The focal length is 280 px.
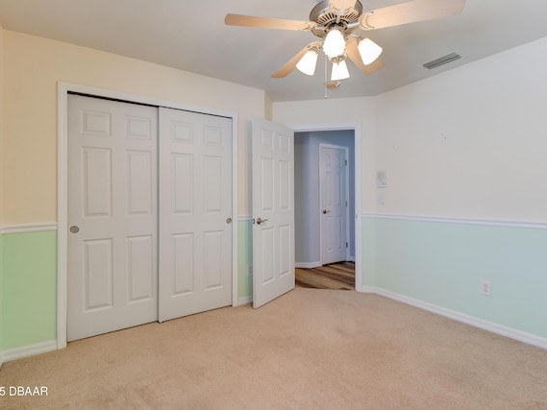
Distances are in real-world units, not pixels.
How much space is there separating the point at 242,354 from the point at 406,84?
117 inches

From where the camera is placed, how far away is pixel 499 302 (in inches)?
90.9

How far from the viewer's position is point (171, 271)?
8.64ft

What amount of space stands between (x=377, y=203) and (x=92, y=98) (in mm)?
2952

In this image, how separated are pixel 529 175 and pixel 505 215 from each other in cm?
35

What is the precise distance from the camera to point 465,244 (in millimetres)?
2531

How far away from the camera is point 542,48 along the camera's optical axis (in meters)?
2.09

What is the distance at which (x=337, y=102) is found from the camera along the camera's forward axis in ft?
11.0

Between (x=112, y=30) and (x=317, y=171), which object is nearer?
(x=112, y=30)

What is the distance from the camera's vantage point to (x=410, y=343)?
2.14 m

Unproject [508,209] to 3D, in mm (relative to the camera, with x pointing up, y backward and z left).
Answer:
(-39, -2276, -1908)

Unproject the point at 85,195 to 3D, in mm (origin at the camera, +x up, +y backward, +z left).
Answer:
(77, -2296, 1506)

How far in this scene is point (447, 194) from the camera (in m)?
2.67

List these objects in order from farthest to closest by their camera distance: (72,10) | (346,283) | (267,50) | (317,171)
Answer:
1. (317,171)
2. (346,283)
3. (267,50)
4. (72,10)

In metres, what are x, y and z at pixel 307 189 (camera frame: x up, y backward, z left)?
(0.25, -4.55, -0.54)

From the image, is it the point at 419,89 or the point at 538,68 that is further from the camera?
the point at 419,89

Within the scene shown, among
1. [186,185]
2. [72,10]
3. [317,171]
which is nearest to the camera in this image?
[72,10]

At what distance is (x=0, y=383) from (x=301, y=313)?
2.15m

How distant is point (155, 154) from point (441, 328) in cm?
291

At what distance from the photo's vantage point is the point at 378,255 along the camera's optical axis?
328 cm

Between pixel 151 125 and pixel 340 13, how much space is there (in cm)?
184

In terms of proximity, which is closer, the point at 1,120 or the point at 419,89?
the point at 1,120

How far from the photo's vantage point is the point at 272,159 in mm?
3059
